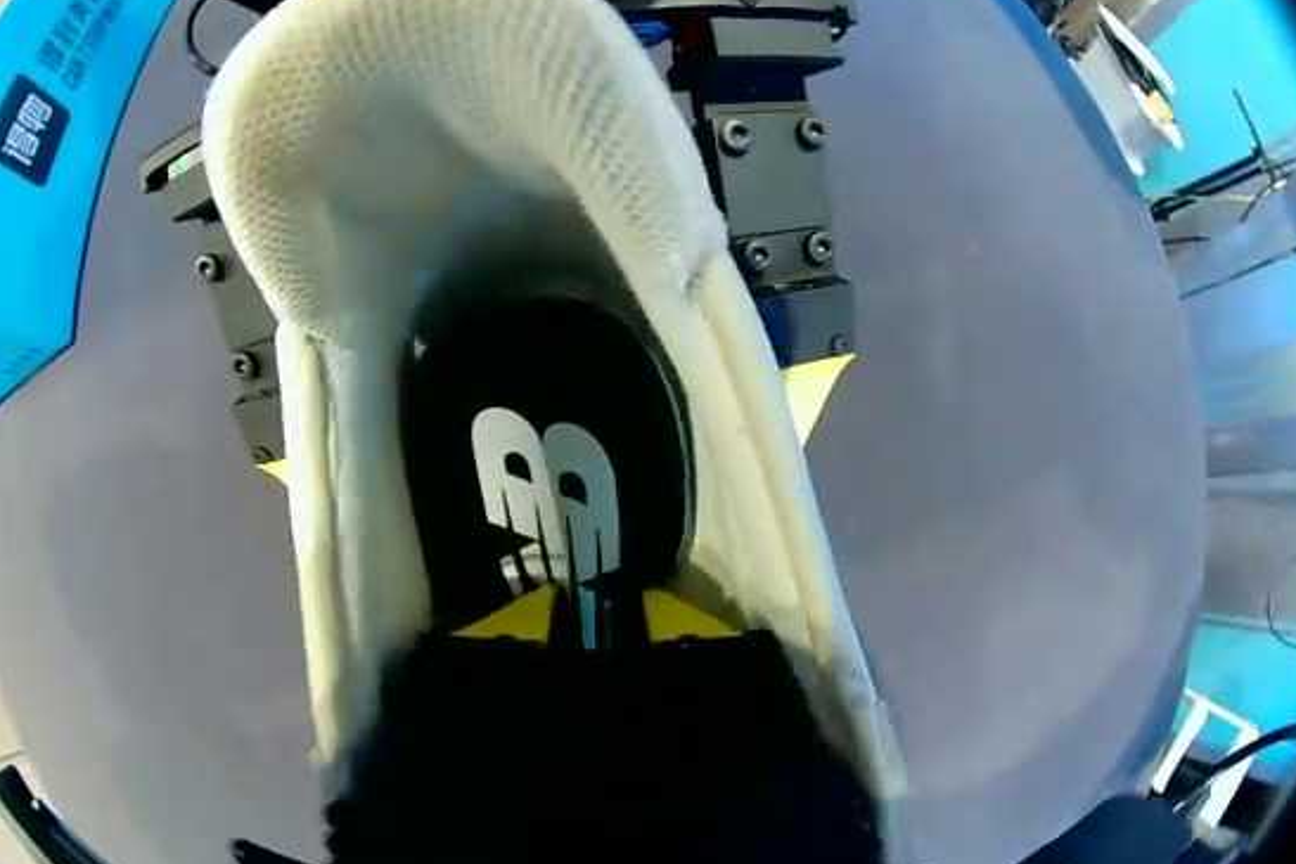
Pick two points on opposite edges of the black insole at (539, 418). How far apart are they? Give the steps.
Real size ≈ 5.9 cm
Endpoints: (517, 301), (573, 587)
Size in pixels = √((573 − 517)² + (587 − 301)²) = 291 px
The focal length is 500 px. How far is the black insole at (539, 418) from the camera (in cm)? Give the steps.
Depth = focal length × real size ÷ size in pixels = 500 × 5.9 ÷ 291 = 10.1 cm
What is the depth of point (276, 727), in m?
0.127
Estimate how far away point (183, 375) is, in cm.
14.4
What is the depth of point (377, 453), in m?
0.072
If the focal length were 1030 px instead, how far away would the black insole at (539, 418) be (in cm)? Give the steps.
Depth = focal length × real size ÷ size in pixels = 1030 × 5.9 ÷ 291 = 20.9 cm
